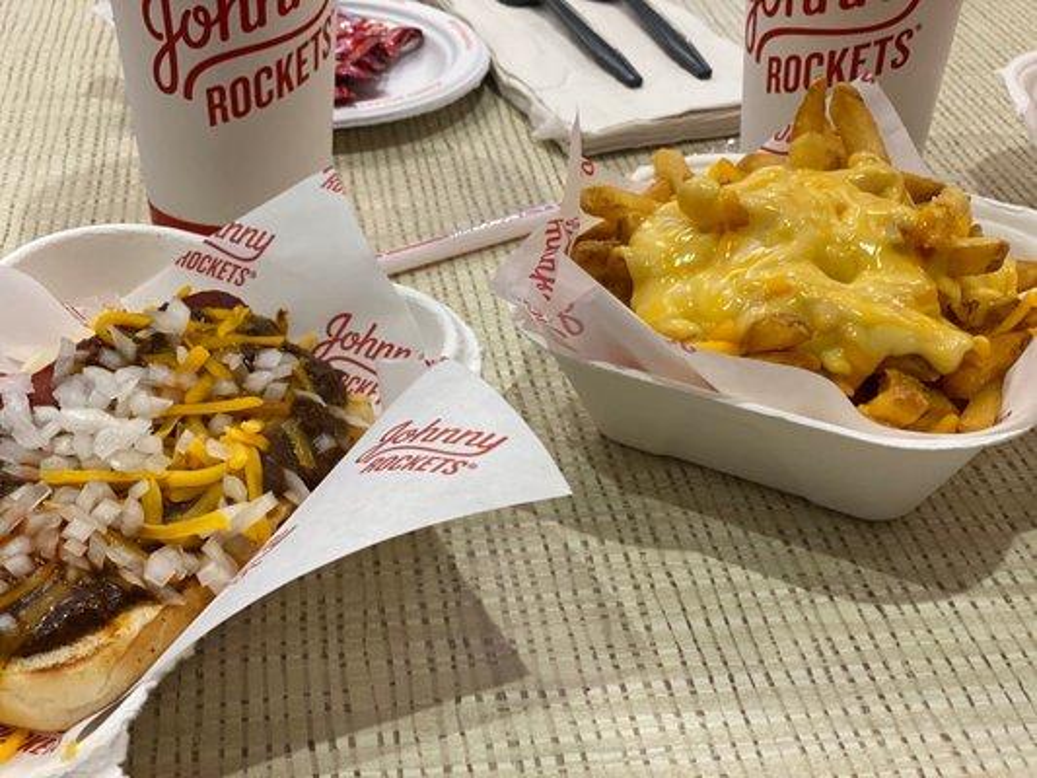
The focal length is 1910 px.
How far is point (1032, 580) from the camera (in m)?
0.614
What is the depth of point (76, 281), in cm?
68.3
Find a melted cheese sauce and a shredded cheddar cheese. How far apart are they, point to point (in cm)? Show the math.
Melted cheese sauce: pixel (798, 269), depth ≈ 61.1 cm
Shredded cheddar cheese: pixel (214, 407), depth ≈ 59.2 cm
Difference in the image plane ≈ 18.9 cm
Depth difference = 61.1 − 59.2 = 1.9 cm
Total distance = √(difference in the image plane² + depth difference²) = √(18.9² + 1.9²) = 19.0 cm
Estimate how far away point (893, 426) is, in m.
0.599
